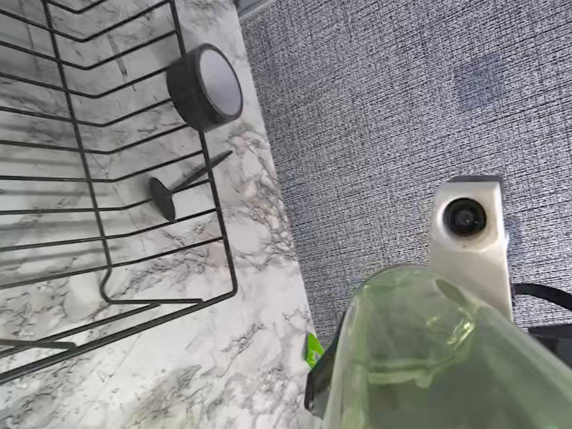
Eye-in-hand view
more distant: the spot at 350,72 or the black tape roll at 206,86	the spot at 350,72
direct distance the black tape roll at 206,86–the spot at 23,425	15 inches
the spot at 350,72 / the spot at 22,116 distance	20 inches
